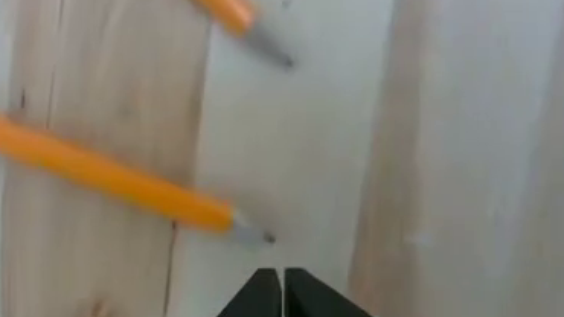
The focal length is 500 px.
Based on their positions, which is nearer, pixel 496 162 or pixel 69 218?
pixel 69 218

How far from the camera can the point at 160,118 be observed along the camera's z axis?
114 mm

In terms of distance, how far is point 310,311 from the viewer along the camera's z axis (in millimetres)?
81

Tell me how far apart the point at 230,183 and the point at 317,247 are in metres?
0.028

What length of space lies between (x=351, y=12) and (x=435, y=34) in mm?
23

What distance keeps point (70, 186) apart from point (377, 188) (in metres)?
0.075

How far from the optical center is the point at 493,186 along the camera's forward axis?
138 millimetres

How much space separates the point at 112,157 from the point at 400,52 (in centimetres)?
7.5

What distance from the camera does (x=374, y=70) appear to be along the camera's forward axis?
12.6 centimetres

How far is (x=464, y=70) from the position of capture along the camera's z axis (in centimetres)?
13.3

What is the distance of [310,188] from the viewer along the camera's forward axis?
0.408 ft

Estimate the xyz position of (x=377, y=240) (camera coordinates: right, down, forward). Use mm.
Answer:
(24, 22, 130)

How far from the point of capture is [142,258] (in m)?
0.115

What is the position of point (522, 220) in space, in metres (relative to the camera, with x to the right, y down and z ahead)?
(0.066, 0.017, 0.141)

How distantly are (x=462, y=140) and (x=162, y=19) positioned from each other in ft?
0.268

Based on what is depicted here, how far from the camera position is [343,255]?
128mm

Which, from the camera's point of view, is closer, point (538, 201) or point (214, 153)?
point (214, 153)

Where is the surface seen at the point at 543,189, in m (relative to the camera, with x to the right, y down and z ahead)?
(0.071, 0.009, 0.142)

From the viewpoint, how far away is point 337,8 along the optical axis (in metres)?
0.123

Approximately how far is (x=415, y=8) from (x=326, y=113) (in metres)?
0.034

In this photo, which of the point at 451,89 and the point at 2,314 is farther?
the point at 451,89
